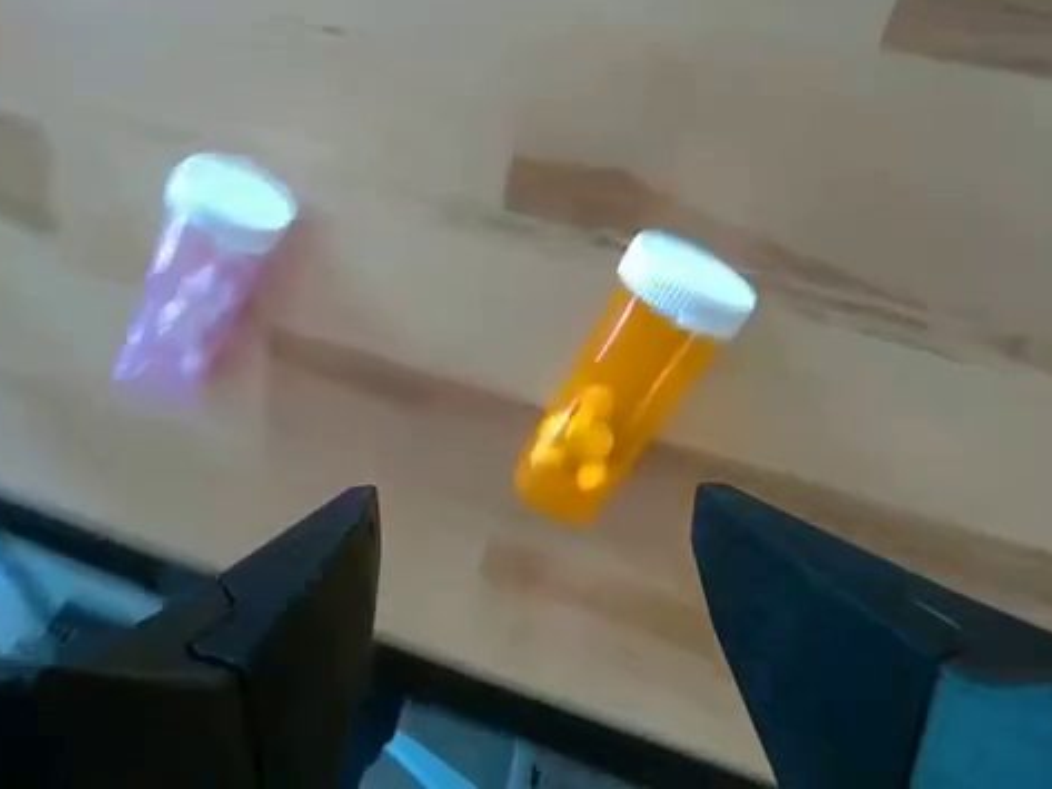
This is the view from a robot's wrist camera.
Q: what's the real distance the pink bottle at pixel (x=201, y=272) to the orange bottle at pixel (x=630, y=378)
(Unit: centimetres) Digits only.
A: 11.0
